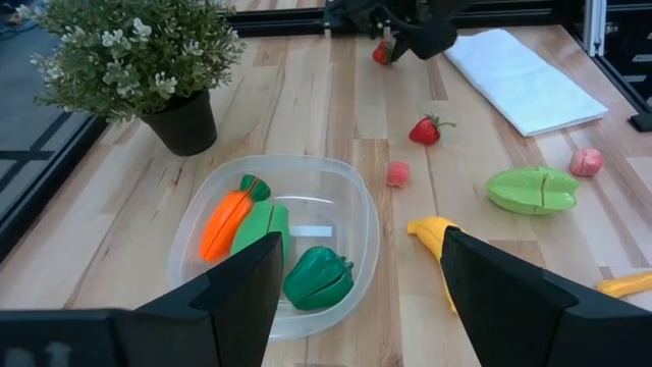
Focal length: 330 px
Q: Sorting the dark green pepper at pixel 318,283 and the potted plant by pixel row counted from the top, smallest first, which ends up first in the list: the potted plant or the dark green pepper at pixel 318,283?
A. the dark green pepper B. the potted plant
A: B
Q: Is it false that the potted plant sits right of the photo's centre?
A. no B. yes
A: B
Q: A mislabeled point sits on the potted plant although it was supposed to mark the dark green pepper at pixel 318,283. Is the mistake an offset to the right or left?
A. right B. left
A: B
